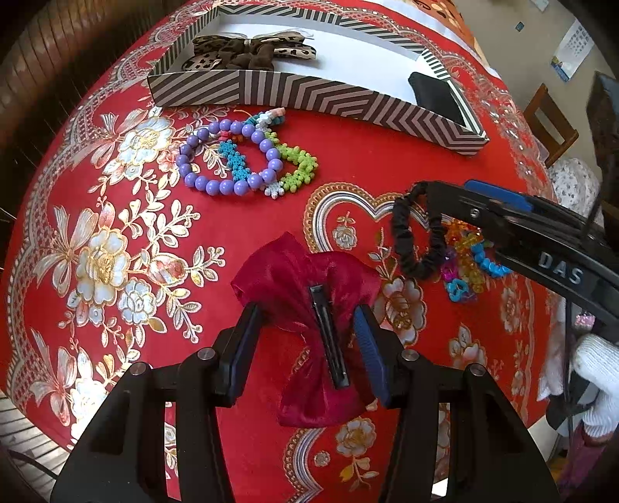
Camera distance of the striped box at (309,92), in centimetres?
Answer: 15.2
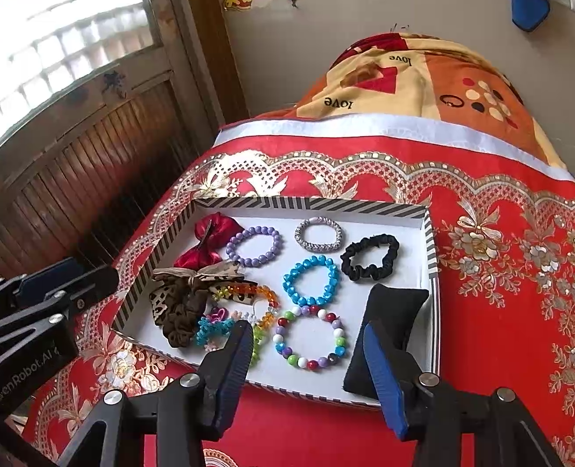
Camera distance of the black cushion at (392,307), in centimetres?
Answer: 21.2
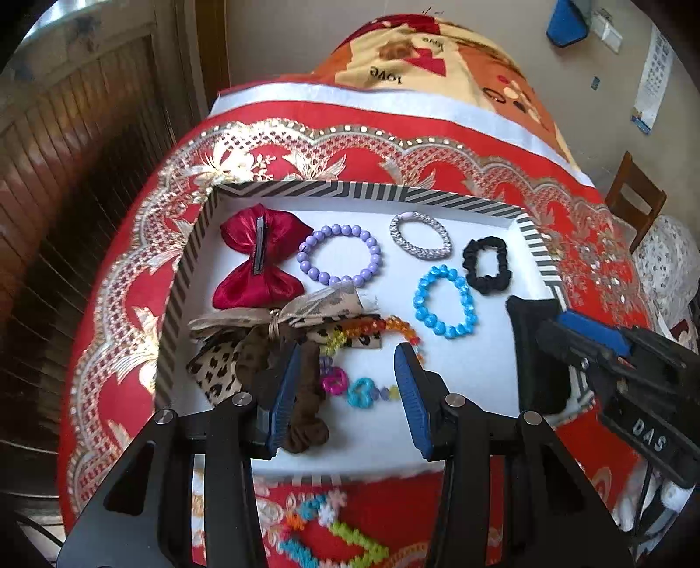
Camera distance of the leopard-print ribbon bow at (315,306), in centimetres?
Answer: 17.2
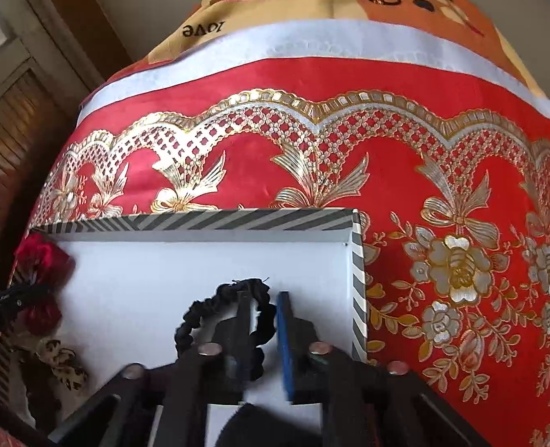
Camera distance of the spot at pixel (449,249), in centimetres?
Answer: 13.5
